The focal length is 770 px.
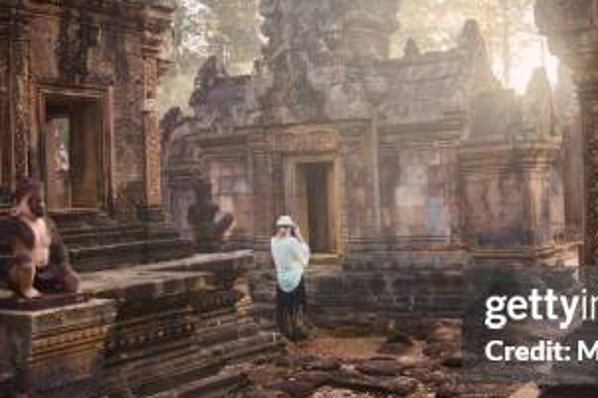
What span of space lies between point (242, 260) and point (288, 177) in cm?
523

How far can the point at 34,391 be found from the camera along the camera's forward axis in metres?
6.13

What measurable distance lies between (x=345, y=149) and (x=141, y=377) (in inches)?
297

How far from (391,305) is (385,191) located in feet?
6.96

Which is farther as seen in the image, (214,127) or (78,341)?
(214,127)

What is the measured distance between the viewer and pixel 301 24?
14.9 m

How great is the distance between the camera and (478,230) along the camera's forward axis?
13.2 m

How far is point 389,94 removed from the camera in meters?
14.0

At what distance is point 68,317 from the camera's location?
6346 millimetres

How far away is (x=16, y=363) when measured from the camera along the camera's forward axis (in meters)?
6.15

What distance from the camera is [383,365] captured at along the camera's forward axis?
30.7 feet

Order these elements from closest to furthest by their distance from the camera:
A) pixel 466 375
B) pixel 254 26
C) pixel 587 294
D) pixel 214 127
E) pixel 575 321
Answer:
pixel 587 294
pixel 575 321
pixel 466 375
pixel 214 127
pixel 254 26

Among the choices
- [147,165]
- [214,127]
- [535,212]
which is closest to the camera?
[147,165]

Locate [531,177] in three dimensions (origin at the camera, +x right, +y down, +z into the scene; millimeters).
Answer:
(3937, -368, 12711)

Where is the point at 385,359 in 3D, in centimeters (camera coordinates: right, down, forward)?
(112, 207, 988)

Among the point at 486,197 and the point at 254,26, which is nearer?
the point at 486,197

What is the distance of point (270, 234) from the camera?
49.6 feet

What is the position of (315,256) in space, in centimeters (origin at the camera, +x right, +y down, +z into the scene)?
(35, 113, 1508)

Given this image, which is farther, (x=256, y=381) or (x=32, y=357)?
(x=256, y=381)

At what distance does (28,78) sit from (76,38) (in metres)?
0.92

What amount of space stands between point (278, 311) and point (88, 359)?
526cm

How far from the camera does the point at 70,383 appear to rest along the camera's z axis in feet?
20.9

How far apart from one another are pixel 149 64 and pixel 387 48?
5.86m
